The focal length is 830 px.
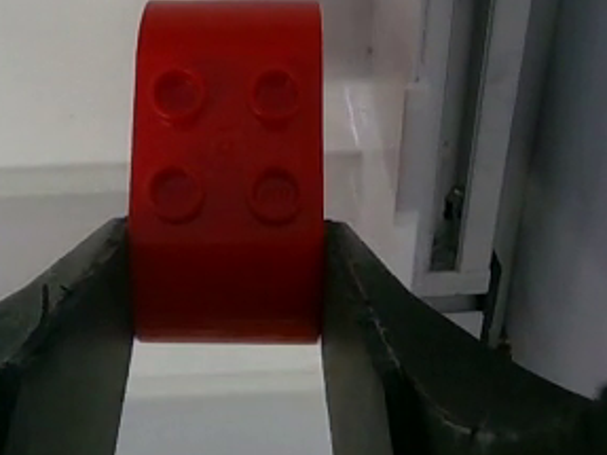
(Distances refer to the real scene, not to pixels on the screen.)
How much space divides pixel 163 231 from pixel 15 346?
50 mm

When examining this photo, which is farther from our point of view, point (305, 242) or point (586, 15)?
point (586, 15)

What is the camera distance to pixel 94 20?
17.0 centimetres

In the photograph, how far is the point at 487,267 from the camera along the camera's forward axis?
257 millimetres

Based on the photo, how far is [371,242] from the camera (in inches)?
7.14

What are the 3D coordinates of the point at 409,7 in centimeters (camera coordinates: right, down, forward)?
(1.8, -3.8, 14.0)

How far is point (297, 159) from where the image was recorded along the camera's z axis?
0.138m

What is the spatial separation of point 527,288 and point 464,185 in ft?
0.143

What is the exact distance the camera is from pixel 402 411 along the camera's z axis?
70 millimetres

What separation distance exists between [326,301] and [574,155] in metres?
0.112

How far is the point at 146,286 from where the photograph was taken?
0.138 meters

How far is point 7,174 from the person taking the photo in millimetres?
194

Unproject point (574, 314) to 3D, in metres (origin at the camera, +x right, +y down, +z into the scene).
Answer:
(0.073, 0.023, 0.232)

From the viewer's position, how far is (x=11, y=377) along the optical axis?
79mm

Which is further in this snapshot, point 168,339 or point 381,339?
point 168,339

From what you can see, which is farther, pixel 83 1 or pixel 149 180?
pixel 83 1

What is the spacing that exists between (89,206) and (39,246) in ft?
0.049

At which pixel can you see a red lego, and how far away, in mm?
(229,161), 137 mm
